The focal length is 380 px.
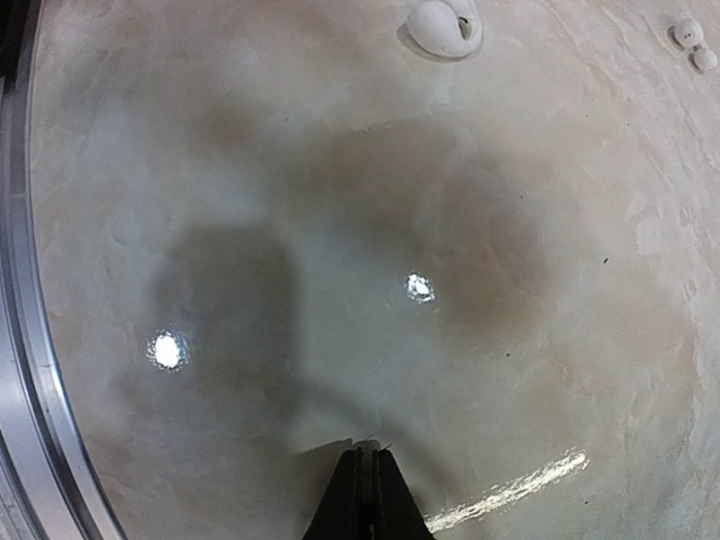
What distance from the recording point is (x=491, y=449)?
9.9 cm

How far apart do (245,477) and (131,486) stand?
1.55 inches

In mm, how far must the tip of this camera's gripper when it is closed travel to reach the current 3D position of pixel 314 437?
16

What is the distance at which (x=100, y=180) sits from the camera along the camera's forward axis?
0.10m

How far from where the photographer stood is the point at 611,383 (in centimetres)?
10.4

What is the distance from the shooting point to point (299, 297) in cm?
9.9

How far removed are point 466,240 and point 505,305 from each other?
0.02 metres

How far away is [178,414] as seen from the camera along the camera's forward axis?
3.68 inches

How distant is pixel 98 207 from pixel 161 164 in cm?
2.4

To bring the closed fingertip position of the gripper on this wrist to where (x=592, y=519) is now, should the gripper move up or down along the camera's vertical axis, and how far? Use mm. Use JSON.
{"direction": "down", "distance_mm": 38}

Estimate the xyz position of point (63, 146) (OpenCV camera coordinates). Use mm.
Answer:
(-98, -40, 95)

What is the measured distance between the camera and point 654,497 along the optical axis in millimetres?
103

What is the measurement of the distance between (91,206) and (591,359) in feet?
0.53

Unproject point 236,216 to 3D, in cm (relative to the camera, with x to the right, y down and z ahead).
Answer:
(-3.3, -1.4, 9.9)

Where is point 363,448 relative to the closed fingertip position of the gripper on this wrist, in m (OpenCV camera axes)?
(-0.001, -0.004, 0.004)

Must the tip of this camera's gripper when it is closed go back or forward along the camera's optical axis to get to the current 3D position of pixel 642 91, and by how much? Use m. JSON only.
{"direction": "forward", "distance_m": 0.021}

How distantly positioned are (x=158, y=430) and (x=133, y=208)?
6.4cm

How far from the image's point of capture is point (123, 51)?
99 mm

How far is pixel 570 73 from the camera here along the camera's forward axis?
0.11 metres

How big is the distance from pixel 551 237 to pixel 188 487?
0.429ft

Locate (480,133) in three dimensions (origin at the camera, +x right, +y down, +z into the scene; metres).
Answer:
(0.036, -0.040, 0.106)

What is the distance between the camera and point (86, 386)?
9.1cm
